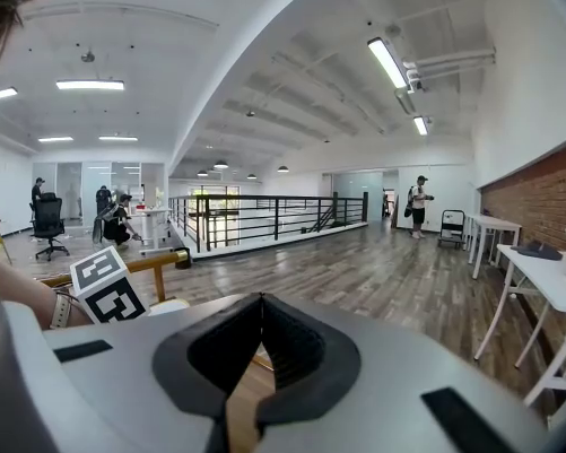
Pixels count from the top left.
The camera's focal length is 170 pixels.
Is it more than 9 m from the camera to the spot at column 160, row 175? No
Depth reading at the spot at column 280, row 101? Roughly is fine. 3.6 m
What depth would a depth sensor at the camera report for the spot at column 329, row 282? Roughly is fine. 1.9 m
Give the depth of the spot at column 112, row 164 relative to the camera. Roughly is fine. 3.8 m
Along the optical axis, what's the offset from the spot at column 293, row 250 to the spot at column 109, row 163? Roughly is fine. 0.5 m
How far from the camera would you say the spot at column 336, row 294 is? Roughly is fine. 1.7 m
